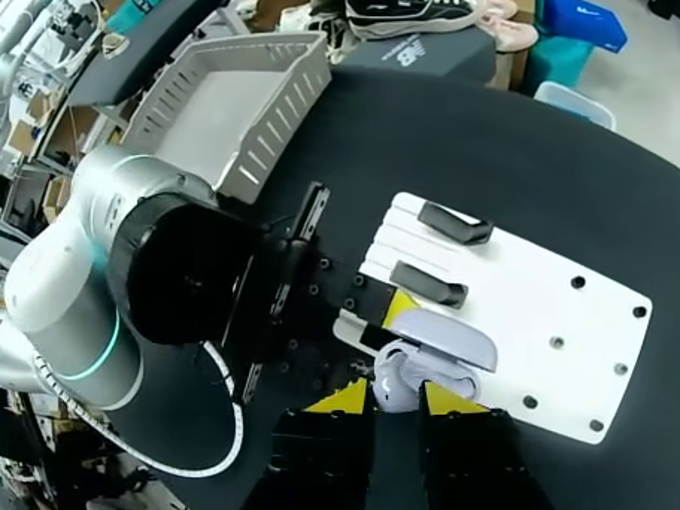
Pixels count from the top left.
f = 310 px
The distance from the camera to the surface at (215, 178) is 42 cm.
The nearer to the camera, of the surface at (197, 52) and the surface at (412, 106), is the surface at (412, 106).
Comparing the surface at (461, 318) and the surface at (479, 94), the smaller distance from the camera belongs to the surface at (461, 318).
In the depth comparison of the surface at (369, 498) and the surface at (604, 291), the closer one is the surface at (604, 291).
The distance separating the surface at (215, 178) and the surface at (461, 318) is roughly 37 cm.
